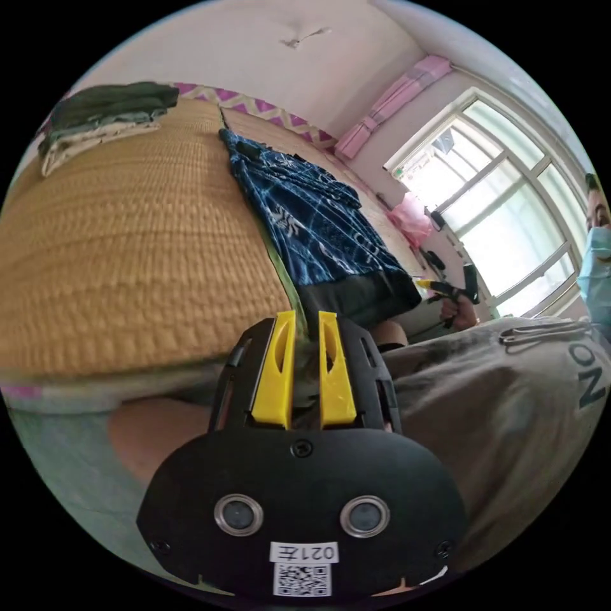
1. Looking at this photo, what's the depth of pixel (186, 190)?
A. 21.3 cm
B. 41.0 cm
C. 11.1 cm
A.
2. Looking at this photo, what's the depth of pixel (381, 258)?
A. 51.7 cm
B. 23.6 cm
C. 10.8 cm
A.
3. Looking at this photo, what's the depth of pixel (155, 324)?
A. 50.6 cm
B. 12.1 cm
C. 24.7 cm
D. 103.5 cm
B.
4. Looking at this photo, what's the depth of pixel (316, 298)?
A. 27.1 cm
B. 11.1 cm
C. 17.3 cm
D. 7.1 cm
A.
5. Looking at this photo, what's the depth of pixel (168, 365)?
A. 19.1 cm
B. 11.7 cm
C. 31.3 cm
B.
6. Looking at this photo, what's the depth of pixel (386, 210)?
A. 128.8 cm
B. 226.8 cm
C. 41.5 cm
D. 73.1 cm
A.
